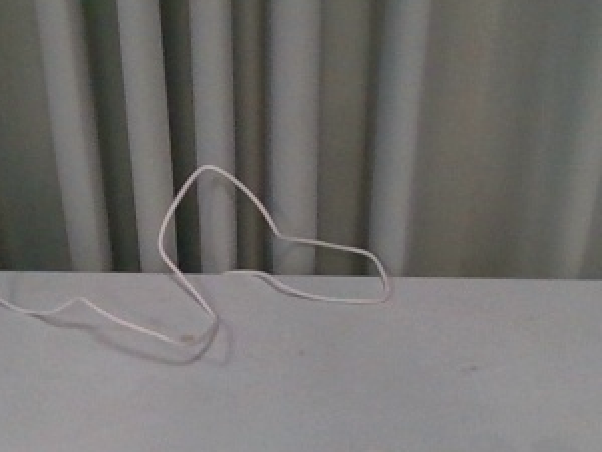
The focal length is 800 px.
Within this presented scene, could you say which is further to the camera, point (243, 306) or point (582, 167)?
point (582, 167)

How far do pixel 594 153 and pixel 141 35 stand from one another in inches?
12.97

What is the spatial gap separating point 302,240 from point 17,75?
0.815ft

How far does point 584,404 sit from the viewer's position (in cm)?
46.7

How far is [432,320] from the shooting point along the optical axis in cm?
55.3

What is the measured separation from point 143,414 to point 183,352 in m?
0.07

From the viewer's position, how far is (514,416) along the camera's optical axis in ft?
1.49

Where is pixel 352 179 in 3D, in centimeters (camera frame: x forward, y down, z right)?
(63.4, -3.4, 3.9)

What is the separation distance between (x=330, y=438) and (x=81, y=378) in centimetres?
15.9

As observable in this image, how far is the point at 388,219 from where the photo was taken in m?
0.62

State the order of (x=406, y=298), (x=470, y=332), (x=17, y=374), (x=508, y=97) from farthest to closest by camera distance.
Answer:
(x=508, y=97), (x=406, y=298), (x=470, y=332), (x=17, y=374)

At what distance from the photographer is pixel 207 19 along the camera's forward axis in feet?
1.82

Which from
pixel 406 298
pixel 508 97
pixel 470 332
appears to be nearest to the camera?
pixel 470 332

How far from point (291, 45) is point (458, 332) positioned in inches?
8.82

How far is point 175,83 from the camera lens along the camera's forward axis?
1.947ft

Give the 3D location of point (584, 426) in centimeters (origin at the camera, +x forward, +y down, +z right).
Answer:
(44.9, 11.3, 16.0)

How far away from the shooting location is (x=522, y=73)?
61.6 centimetres

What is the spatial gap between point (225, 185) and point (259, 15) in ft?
0.39

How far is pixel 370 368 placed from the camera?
19.48 inches

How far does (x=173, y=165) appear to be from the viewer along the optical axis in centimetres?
61.3

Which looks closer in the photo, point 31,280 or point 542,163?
point 31,280

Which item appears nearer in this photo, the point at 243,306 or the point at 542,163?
the point at 243,306

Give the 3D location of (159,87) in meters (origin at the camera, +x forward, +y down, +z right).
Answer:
(0.578, -0.097, -0.101)
